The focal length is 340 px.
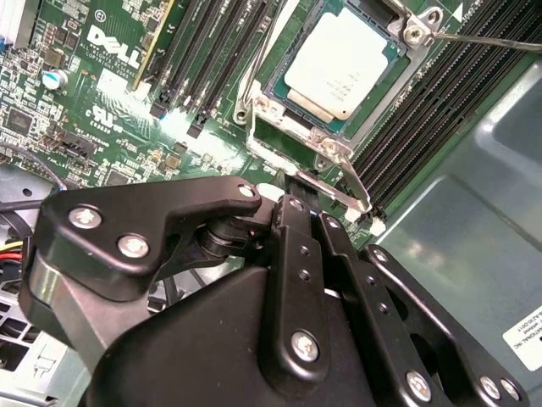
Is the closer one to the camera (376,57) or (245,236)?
(245,236)

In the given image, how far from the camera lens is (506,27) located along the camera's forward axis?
0.555ft

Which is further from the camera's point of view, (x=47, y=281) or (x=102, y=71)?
(x=102, y=71)

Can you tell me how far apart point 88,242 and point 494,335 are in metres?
0.15

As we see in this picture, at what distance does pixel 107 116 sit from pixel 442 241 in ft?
0.64

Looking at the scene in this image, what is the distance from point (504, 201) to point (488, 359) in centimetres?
9.8

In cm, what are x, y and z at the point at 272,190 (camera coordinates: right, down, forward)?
(0.1, -0.5, 14.1)

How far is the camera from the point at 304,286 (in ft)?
0.26

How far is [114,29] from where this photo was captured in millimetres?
163

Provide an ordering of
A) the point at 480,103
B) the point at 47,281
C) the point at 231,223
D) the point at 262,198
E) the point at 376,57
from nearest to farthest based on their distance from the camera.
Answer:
the point at 47,281, the point at 231,223, the point at 262,198, the point at 376,57, the point at 480,103

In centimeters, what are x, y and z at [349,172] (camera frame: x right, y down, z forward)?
(4.6, -1.7, 19.5)

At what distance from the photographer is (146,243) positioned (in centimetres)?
7.3

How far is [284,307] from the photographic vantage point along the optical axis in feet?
0.23

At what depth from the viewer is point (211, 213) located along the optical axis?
0.329 feet

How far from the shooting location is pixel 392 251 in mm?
212

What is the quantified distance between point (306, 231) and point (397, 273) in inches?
1.37

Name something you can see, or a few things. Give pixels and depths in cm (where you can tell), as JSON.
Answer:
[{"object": "thin wire locking lever", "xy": [483, 41]}, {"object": "cpu cover", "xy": [293, 167], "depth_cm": 16.1}]

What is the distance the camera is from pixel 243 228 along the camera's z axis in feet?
0.37
